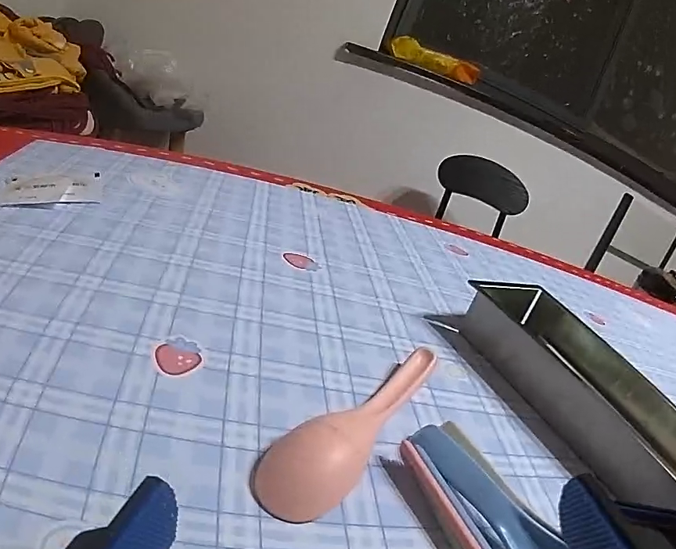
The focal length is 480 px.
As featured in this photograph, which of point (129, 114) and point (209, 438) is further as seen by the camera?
point (129, 114)

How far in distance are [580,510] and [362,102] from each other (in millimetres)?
1261

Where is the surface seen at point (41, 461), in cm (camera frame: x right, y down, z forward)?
(-11.8, 6.8, 15.3)

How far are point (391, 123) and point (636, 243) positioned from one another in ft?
3.38

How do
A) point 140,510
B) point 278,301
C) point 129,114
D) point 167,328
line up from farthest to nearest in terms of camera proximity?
point 129,114, point 278,301, point 167,328, point 140,510

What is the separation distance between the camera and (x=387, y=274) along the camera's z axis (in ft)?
1.35

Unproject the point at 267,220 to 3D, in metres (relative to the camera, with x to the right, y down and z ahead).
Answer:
(-0.064, -0.050, 0.437)

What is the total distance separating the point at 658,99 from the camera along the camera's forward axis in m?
1.43

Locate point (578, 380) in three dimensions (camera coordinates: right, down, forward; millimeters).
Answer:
(147, 61, 263)

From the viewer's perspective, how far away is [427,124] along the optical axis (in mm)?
1287

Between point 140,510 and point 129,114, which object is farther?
point 129,114

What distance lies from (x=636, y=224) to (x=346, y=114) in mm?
1104

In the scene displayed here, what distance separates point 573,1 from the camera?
1245 mm

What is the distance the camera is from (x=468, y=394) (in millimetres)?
288

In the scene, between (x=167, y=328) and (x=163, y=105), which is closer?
(x=167, y=328)

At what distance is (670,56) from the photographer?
134.2 cm

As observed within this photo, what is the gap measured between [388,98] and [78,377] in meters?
1.20

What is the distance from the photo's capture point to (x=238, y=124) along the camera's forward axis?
1.22m

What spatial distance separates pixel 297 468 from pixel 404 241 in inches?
14.03

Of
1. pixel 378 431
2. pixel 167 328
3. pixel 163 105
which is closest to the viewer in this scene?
pixel 378 431

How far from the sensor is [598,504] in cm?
8.4

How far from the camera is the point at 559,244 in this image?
151.6cm

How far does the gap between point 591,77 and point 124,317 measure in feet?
5.38
